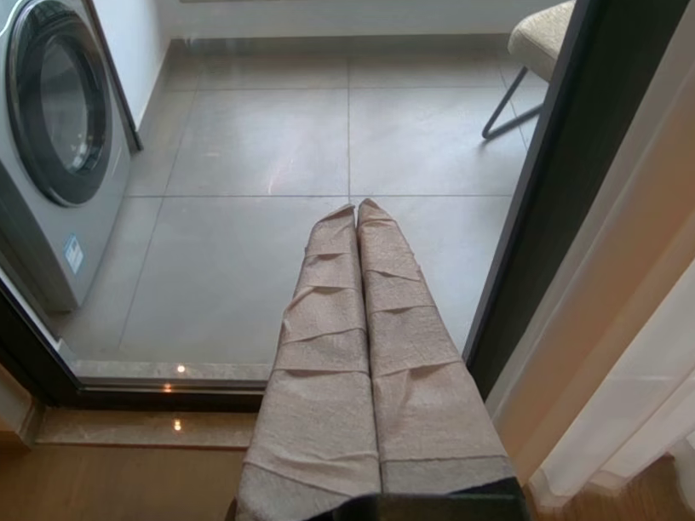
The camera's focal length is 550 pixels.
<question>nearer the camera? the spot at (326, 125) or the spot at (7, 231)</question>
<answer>the spot at (7, 231)</answer>
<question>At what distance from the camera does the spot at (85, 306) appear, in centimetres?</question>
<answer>143.9 cm</answer>
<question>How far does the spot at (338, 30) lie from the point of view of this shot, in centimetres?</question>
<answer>209.2 cm</answer>
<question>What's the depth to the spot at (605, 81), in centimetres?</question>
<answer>62.2 cm</answer>
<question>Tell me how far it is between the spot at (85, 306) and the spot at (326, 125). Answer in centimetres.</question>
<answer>97.3 cm</answer>
